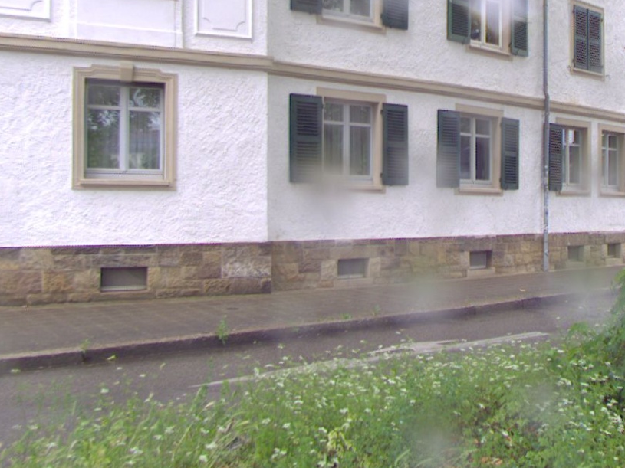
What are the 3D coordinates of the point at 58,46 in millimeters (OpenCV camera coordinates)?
(-3775, -2727, 11934)

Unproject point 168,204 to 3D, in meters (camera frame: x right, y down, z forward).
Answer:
(-2.26, -0.47, 12.58)

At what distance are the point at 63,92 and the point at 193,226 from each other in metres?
2.77

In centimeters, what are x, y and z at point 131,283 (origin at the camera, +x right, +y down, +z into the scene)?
(-280, 73, 1254)

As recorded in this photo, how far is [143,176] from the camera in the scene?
41.4ft

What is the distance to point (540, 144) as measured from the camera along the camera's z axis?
55.9ft

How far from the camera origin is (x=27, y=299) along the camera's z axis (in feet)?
39.1

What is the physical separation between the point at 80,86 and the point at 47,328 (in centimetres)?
406

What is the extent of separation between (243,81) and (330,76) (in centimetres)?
178

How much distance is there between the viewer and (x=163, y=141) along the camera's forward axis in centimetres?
1261

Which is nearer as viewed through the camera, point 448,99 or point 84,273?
point 84,273

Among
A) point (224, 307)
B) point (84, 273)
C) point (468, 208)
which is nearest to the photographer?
point (224, 307)

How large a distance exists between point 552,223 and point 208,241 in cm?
869

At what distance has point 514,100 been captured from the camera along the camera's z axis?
16375 millimetres

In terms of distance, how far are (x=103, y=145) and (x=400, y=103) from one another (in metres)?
5.42

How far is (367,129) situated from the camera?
15.0 metres

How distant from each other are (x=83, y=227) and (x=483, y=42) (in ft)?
29.6

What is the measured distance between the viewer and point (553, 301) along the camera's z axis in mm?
12909

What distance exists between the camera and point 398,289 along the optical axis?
1335 centimetres

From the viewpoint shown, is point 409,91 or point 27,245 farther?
point 409,91

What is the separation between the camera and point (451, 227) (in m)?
15.5

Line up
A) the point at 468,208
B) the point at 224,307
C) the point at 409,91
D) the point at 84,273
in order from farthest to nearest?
the point at 468,208 → the point at 409,91 → the point at 84,273 → the point at 224,307
